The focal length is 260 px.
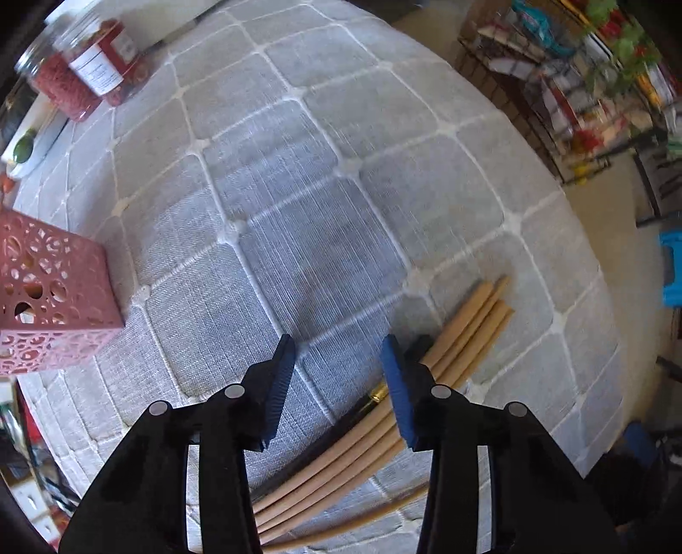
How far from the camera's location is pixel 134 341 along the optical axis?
123 millimetres

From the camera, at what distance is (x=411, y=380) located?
0.082m

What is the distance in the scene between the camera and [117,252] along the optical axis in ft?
0.422

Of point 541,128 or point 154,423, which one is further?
point 541,128

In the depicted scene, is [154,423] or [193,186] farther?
[193,186]

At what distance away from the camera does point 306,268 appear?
0.129 m

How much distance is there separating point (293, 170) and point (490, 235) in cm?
11.5

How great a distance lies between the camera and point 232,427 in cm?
6.2

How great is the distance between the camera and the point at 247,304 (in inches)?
5.00

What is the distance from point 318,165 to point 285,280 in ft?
0.213

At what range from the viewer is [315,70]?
14.2cm

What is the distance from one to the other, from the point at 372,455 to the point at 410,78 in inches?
9.31

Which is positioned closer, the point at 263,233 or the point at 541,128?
the point at 263,233

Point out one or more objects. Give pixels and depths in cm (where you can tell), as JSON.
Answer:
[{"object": "pink perforated utensil holder", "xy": [38, 298]}, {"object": "grey quilted tablecloth", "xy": [298, 191], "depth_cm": 13.3}]

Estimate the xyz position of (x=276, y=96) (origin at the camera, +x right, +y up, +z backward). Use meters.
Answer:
(-0.042, 0.120, -0.139)

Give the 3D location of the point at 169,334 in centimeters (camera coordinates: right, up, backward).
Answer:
(-9.8, -3.2, -12.4)

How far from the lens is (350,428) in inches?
4.70

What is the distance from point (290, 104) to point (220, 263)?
4.25 inches
